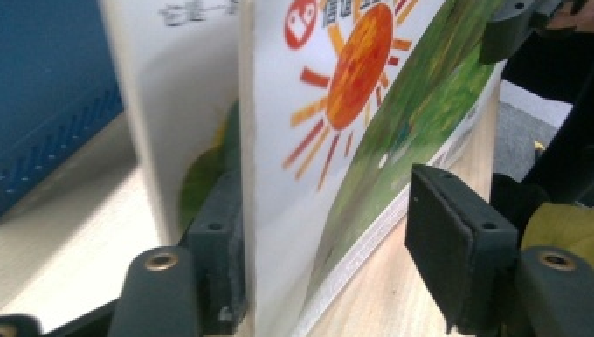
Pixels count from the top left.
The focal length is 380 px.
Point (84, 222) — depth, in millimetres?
Approx. 149 mm
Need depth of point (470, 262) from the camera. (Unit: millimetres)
Approx. 67 mm
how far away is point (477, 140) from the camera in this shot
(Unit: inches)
Approx. 10 in
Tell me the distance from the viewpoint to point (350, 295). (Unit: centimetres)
Approx. 16 cm
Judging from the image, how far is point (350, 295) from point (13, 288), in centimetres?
Approx. 13 cm
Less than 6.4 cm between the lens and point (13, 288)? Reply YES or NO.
NO
